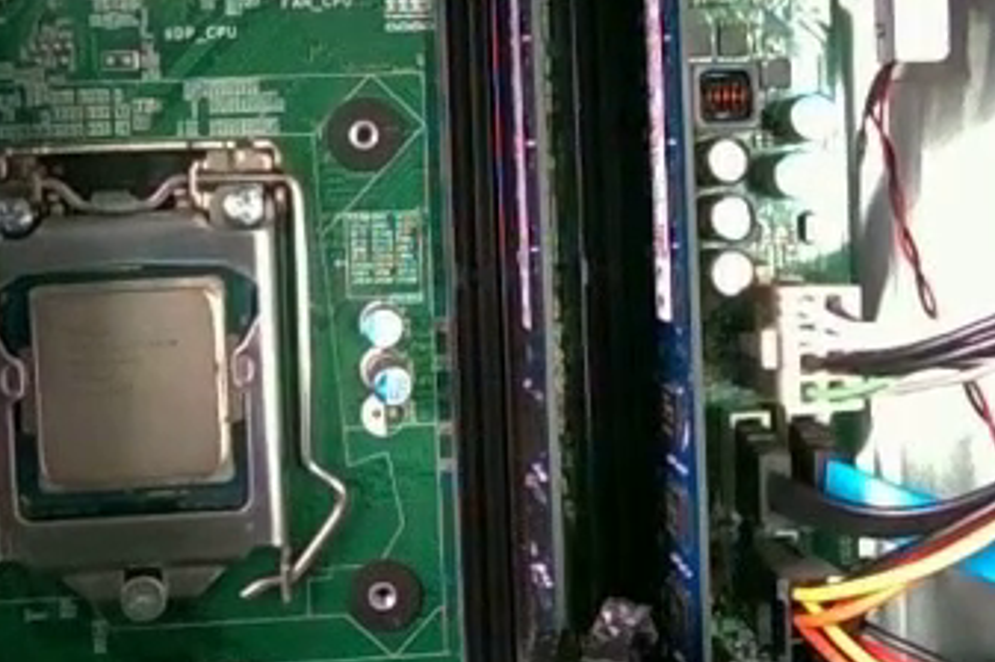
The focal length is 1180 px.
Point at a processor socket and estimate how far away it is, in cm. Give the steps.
Location: (134, 385)
Edge pixels: (126, 282), (133, 492)
Span in the image = sqrt((133 - 126)^2 + (492 - 282)^2) = 210 px
Actual span: about 3.3 cm
Depth = focal length * actual span / span in the image = 1180 * 3.3 / 210 = 18.5 cm
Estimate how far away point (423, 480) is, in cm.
19.2
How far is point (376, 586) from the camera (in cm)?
19.0
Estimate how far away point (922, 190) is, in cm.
21.3
